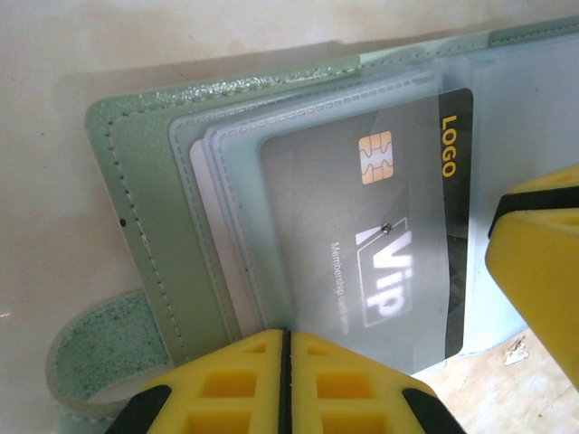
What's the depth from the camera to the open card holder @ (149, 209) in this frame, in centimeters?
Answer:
7.2 centimeters.
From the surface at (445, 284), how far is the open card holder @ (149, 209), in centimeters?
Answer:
8.4 centimeters.
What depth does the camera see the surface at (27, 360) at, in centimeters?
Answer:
7.6 centimeters.
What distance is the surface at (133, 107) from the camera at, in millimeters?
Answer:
67 millimeters.
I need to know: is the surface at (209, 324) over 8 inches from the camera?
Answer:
No.
